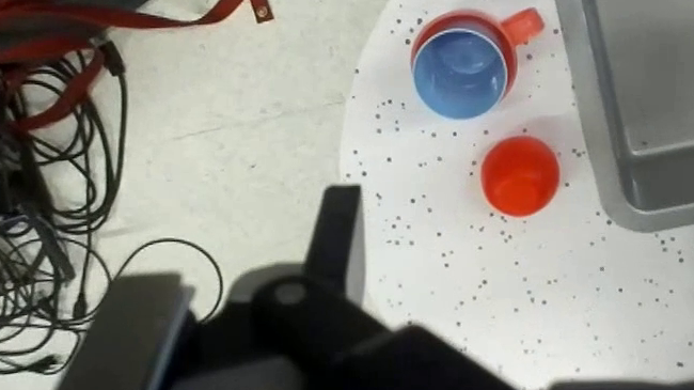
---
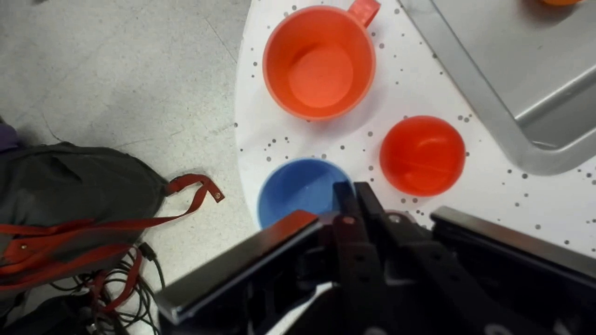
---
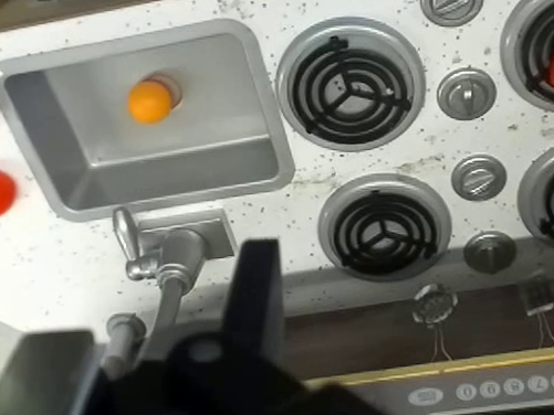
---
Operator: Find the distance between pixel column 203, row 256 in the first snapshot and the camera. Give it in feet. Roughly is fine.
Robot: Close to 4 ft.
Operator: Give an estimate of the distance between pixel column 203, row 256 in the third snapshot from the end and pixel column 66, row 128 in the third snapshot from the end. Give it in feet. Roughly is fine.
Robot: About 1 ft, straight-line.
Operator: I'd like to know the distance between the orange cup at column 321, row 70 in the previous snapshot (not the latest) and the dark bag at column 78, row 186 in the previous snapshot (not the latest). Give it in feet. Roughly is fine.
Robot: Somewhere around 2 ft.
